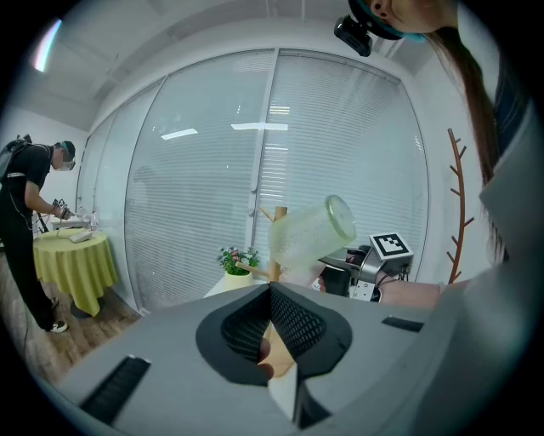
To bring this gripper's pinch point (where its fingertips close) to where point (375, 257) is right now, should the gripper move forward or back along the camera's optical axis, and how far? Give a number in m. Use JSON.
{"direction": "forward", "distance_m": 0.062}

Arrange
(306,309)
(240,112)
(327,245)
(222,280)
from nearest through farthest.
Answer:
(306,309), (327,245), (222,280), (240,112)

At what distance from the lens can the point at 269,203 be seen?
59.9 centimetres

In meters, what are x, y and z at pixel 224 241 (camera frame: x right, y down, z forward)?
(-0.235, 0.119, 0.610)

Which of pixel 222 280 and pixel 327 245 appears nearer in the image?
pixel 327 245

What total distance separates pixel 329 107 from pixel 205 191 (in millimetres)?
826

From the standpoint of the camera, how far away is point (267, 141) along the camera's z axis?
0.589 meters

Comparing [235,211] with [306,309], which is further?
[235,211]

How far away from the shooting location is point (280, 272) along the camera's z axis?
22.4 centimetres

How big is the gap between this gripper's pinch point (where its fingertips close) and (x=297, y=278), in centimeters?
14.8

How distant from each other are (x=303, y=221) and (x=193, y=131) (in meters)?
0.870

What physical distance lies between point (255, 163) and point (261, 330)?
24.04 inches

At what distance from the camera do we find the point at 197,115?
0.611m

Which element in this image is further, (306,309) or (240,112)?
(240,112)

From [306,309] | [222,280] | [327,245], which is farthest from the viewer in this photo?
[222,280]

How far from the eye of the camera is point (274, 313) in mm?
89

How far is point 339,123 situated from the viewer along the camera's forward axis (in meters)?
0.556

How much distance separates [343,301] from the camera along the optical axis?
7.0cm

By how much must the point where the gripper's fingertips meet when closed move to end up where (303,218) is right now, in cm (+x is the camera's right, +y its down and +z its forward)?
(2.5, -5.2, 2.7)

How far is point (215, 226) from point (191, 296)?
1.611ft

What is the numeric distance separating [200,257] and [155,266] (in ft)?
1.385

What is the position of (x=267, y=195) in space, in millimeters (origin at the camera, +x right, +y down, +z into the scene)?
(-23, -104, 599)

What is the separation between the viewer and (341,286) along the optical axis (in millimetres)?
205

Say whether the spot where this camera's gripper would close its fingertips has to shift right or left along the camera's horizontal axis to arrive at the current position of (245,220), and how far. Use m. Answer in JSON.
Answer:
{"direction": "left", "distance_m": 0.135}

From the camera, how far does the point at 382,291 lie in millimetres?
146

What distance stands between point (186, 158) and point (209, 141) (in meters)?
0.168

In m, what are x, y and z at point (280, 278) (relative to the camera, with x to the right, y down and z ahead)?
(0.016, 0.112, 0.224)
